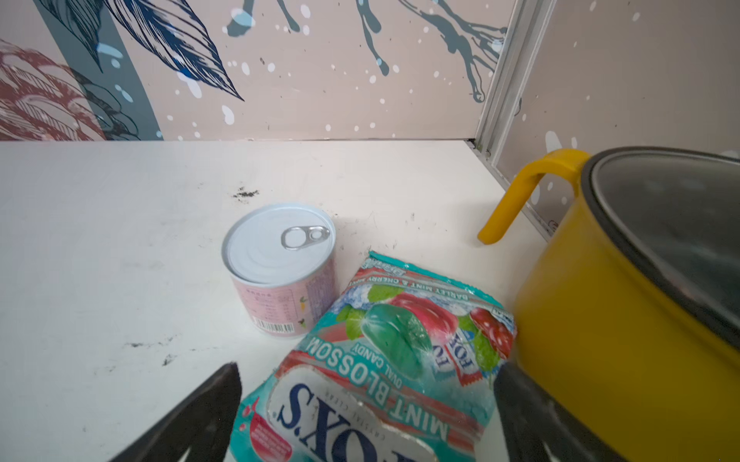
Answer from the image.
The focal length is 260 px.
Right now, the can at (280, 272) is 3.3 in from the gripper tips.
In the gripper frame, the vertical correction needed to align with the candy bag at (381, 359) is 1.5 in down.
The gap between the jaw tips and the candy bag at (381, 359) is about 2.1 in.
